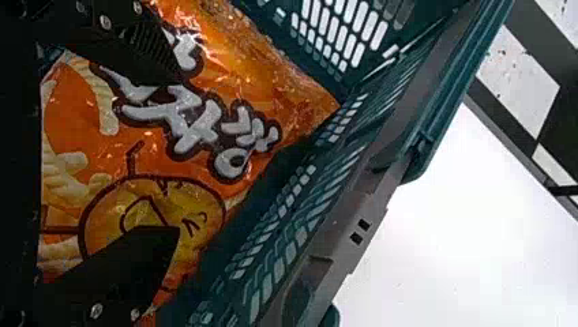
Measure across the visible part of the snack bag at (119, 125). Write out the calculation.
Physical size: about 13.6 cm
Edge pixels: (53, 67), (228, 219)
Apparent size = sqrt((228 - 53)^2 + (219 - 67)^2) = 232 px
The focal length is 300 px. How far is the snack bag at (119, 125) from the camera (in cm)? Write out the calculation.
Depth = focal length * physical size / apparent size = 300 * 13.6 / 232 = 17.6 cm
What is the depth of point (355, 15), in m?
0.21
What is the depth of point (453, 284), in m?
0.29
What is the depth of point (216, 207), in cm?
19.6
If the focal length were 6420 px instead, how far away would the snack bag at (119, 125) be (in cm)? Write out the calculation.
Depth = focal length * physical size / apparent size = 6420 * 13.6 / 232 = 376.3 cm
